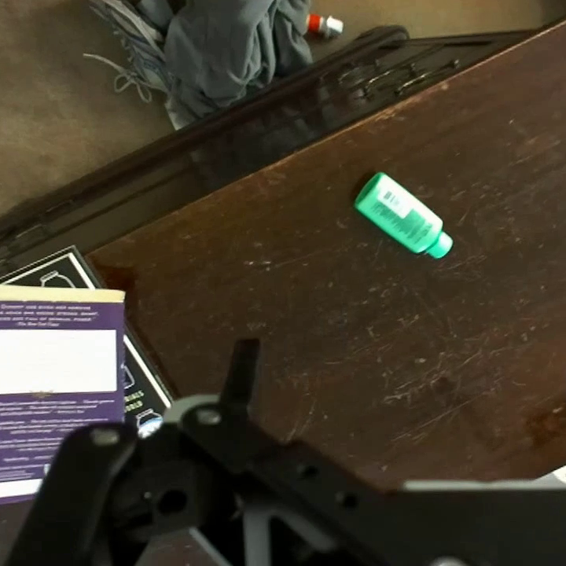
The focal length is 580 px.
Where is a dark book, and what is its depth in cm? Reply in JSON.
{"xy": [140, 385], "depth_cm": 54.6}
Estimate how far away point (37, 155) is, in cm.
126.8
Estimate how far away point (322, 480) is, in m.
0.090
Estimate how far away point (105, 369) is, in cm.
52.4
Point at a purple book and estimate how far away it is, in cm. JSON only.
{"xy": [11, 440], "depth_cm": 52.8}
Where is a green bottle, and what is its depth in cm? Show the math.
Location: (399, 212)
Opposite edges: (364, 186), (437, 244)
Apparent size = √((437 − 364)² + (244 − 186)²) = 93 px
Physical size ≈ 8.8 cm
Depth = focal length × physical size / apparent size = 580 × 8.8 / 93 = 54.9 cm
